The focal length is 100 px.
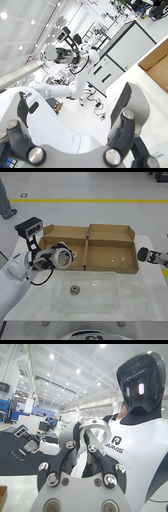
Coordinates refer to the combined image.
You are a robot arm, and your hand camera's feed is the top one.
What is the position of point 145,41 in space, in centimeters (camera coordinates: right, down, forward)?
(57.2, -40.4, 98.3)

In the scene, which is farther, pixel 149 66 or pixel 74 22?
pixel 74 22

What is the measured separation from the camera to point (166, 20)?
247.9 centimetres

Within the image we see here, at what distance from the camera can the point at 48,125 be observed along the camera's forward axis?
1.333ft

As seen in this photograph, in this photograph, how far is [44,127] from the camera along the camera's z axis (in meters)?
0.389

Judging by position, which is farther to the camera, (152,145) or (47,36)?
(47,36)

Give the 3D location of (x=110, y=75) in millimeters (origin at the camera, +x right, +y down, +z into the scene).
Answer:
(271, -96, 1102)

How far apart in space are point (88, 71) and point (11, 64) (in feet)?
18.889

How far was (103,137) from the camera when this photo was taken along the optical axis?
63.94 inches

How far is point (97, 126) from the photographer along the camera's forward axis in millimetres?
1967

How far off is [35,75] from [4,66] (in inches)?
60.13

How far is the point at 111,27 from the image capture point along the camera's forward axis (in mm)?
5149

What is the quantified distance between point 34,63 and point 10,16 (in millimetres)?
2775

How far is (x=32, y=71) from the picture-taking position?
5566mm

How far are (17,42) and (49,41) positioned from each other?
71.86 inches

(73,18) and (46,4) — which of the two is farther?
(73,18)

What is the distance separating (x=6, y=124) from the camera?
0.075 m
